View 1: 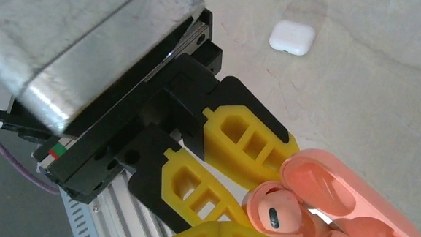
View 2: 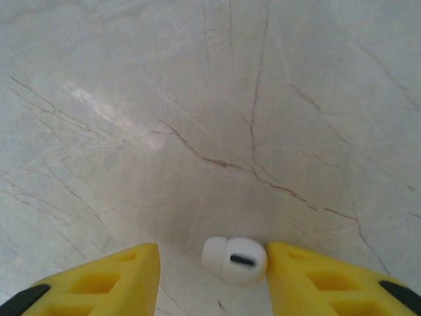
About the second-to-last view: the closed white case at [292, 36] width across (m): 0.06
